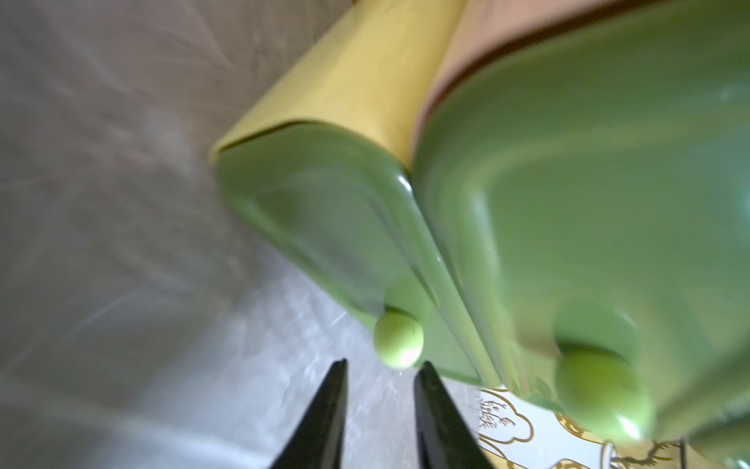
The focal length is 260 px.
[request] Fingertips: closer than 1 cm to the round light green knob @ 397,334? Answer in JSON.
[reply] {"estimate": false}
